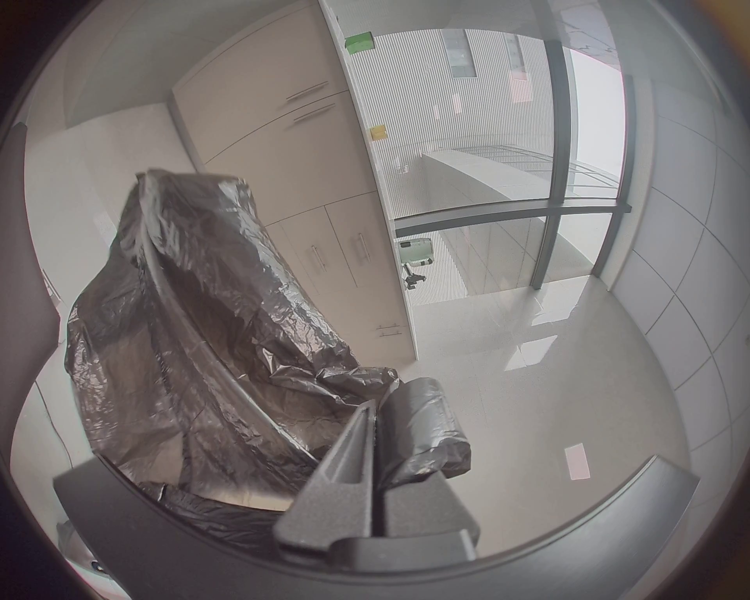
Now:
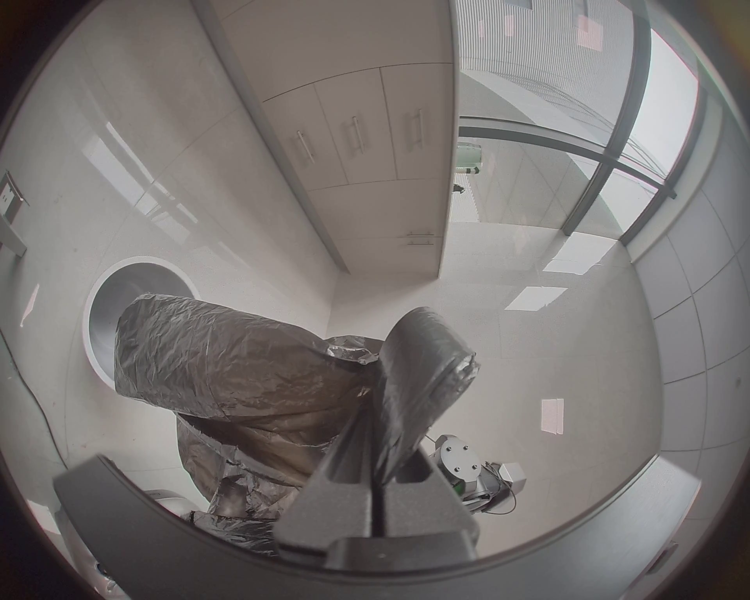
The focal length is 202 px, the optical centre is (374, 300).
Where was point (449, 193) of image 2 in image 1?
[402, 290]
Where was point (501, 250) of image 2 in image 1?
[474, 321]
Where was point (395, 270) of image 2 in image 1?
[375, 358]
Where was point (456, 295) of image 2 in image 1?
[435, 374]
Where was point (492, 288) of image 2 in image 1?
[469, 360]
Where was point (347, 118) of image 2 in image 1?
[308, 246]
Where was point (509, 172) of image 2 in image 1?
[464, 251]
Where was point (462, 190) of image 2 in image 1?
[424, 278]
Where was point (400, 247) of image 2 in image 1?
[375, 338]
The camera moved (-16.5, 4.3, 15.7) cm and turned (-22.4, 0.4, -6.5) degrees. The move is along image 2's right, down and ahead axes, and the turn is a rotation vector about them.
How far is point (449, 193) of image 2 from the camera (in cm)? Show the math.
Match in image 1: (402, 290)
Lens distortion: too large to triangulate
Depth by eye ≈ 80.1 cm
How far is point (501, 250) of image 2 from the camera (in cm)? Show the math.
Match in image 1: (474, 321)
Lens distortion: too large to triangulate
Depth by eye ≈ 144.4 cm
